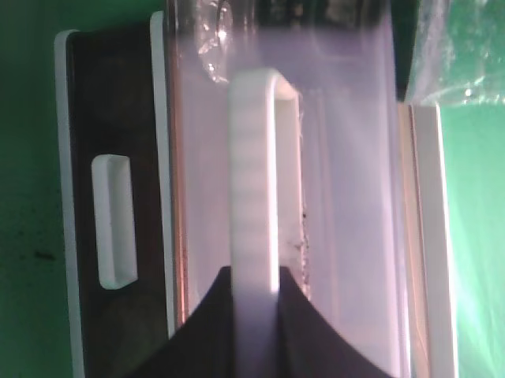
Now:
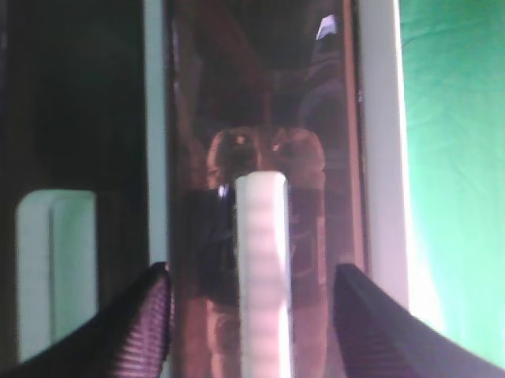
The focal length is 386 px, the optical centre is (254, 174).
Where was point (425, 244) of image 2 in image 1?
[456, 192]
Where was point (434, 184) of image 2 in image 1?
[461, 146]
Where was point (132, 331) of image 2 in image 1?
on the gripper
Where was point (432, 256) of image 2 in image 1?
[462, 201]
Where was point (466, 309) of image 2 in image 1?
[491, 241]
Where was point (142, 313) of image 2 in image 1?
on the gripper
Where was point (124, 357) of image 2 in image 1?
on the gripper
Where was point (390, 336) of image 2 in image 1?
on the gripper
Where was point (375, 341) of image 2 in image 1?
on the gripper
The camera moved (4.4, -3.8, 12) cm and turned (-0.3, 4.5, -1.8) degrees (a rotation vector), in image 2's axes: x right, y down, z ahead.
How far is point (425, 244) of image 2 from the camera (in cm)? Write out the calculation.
Same point in image 1: (456, 192)
Lens distortion: small
Without the rotation = (456, 192) rotated by (0.3, -4.5, 1.8) degrees = (418, 195)
Disparity in y = 195 - 244 = -49 px
Pixels from centre = 195 - 174 = 21 px
Depth = (focal length * move down - pixels from centre * move ahead) / disparity = (386 * (-3.8) - 21 * 12) / (-49) = (-1466.8 - 252) / (-49) = -1718.8 / (-49) = 35.1 cm
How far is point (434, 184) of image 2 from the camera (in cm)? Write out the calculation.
Same point in image 1: (461, 146)
Lens distortion: small
Without the rotation = (461, 146) rotated by (0.3, -4.5, 1.8) degrees = (424, 151)
Disparity in y = 151 - 184 = -33 px
Pixels from centre = 151 - 174 = -23 px
Depth = (focal length * move down - pixels from centre * move ahead) / disparity = (386 * (-3.8) - (-23) * 12) / (-33) = (-1466.8 - (-276)) / (-33) = -1190.8 / (-33) = 36.1 cm
